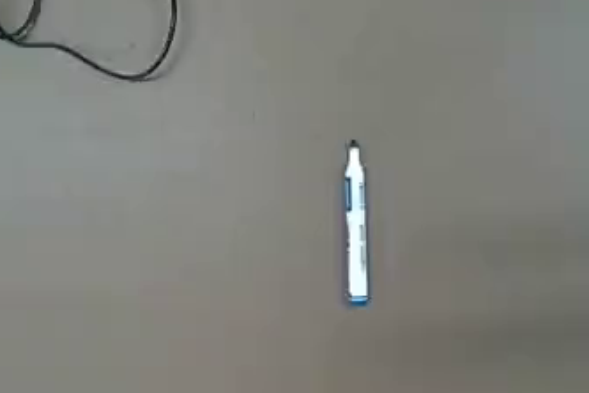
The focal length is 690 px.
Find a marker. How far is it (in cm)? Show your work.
Pixel: (354, 170)
Edge pixels: (354, 142), (358, 305)
Apparent size = sqrt((358 - 354)^2 + (305 - 142)^2) = 163 px
Actual size ≈ 13.5 cm
Distance = focal length * actual size / apparent size = 690 * 13.5 / 163 = 57.1 cm
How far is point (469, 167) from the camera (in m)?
0.565
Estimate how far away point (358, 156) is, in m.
0.568
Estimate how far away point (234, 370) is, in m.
0.602
